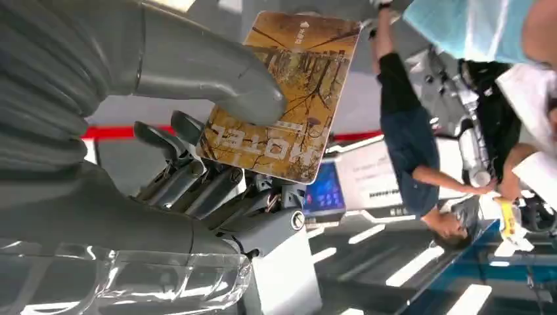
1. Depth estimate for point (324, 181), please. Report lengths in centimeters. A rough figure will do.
529 centimeters
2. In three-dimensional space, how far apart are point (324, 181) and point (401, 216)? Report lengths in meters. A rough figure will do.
1.43 meters
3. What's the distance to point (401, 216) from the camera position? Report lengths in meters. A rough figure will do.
4.67 meters
